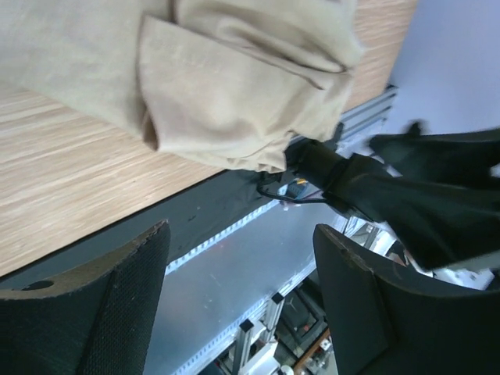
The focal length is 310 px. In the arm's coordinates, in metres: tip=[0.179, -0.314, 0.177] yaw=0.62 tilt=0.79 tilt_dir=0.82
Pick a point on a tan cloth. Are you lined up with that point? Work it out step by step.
Tan cloth: pixel (247, 74)
Where the gripper would land if lowered straight down: (97, 112)
Error right in the picture ≈ 0.118 m
Error up in the picture ≈ 0.009 m
Picture right, in the arm's axes = (cos(yaw), sin(yaw)) = (cos(0.62), sin(0.62)) = (0.814, 0.581)
Picture up, in the arm's axes = (-sin(yaw), cos(yaw)) = (-0.581, 0.814)
Move = error right × picture right + error up × picture up = 0.118 × (0.814, 0.581) + 0.009 × (-0.581, 0.814) = (0.091, 0.076) m
Goal = tip + move = (0.179, -0.314) + (0.091, 0.076) = (0.270, -0.238) m
Length of the move = √(0.091² + 0.076²) = 0.119 m
Lined up (within 0.02 m)? 0.119 ≥ 0.02, so no
